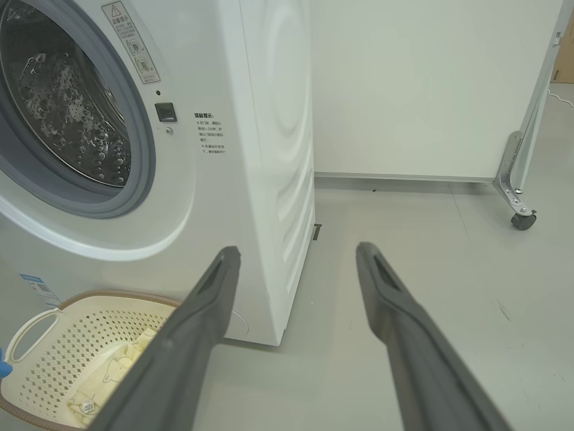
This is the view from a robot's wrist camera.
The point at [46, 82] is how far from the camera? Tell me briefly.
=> From the lens, the point at [46, 82] is about 52.9 cm away.
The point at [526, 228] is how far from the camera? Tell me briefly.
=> From the lens, the point at [526, 228] is about 82.1 cm away.
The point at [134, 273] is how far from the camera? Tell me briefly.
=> From the lens, the point at [134, 273] is about 53.7 cm away.
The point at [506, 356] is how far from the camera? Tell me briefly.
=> From the lens, the point at [506, 356] is about 53.8 cm away.
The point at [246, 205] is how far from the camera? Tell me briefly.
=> From the lens, the point at [246, 205] is about 38.2 cm away.
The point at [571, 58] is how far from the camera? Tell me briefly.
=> From the lens, the point at [571, 58] is about 208.2 cm away.
